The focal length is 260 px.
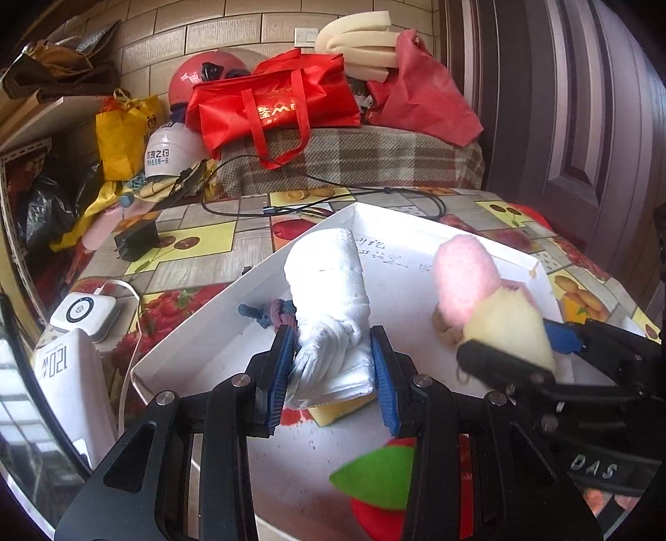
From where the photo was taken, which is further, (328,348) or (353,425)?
(353,425)

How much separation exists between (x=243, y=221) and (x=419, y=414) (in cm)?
36.8

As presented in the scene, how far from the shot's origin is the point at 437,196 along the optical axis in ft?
1.601

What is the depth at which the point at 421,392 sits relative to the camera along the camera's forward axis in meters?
0.071

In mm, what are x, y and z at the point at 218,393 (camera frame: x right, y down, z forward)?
(-34, 37, 68)

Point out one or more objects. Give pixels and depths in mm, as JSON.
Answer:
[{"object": "rolled white towel", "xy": [328, 270], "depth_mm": 116}, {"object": "white tray", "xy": [200, 329], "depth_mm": 153}, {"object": "pink plush", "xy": [466, 279], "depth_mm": 145}, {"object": "yellow sponge", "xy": [337, 409], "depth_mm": 128}, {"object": "dark knotted cloth", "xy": [271, 314], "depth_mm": 148}, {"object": "white glove", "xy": [328, 337], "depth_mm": 96}]

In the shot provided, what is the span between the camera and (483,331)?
11.6cm

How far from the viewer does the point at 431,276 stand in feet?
0.835

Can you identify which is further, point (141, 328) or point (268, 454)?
point (141, 328)

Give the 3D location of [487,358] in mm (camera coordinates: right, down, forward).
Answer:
(73, 40, 98)

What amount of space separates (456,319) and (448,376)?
47 mm

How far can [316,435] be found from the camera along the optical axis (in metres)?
0.126

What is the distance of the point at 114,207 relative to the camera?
49.5cm

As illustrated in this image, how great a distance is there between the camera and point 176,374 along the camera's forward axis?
135mm

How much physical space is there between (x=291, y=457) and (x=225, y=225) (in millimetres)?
336

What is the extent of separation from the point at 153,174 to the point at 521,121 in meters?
1.120

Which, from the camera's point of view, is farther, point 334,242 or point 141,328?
point 141,328

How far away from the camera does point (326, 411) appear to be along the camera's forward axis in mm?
127
